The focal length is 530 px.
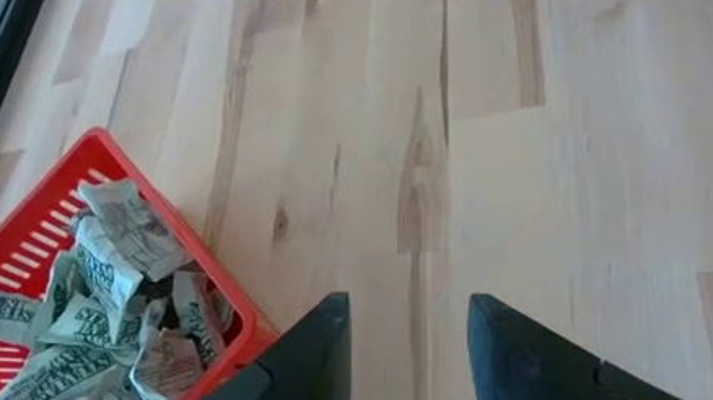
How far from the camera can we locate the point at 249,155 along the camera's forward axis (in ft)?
0.943

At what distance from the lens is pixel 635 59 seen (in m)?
0.220

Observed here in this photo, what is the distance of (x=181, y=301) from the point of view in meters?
0.226

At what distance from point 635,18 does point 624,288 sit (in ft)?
0.398

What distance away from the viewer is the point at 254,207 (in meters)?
0.270

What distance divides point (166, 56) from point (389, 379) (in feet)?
0.875

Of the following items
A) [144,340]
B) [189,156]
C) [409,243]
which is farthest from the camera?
[189,156]

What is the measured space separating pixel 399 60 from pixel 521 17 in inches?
2.44

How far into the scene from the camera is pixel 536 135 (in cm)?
22.4

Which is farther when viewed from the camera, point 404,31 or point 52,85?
point 52,85

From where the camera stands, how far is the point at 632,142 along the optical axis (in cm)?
20.6

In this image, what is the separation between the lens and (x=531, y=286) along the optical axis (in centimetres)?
19.7

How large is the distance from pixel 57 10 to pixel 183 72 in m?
0.189

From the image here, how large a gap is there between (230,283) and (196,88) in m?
0.184

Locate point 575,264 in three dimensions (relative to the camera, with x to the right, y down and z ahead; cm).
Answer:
(8.2, 2.4, 19.5)

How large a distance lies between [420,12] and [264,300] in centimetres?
16.9

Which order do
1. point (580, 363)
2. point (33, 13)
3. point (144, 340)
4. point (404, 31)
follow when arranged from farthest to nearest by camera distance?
point (33, 13), point (404, 31), point (144, 340), point (580, 363)

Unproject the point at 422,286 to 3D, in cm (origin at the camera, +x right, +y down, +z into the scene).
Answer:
(2.7, 3.6, 21.5)

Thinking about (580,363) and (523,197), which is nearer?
(580,363)

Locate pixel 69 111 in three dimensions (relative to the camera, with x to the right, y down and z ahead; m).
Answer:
(-0.204, -0.063, 0.378)

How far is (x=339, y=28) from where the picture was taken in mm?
302

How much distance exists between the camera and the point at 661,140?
201 mm

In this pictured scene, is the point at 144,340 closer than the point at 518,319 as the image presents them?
No
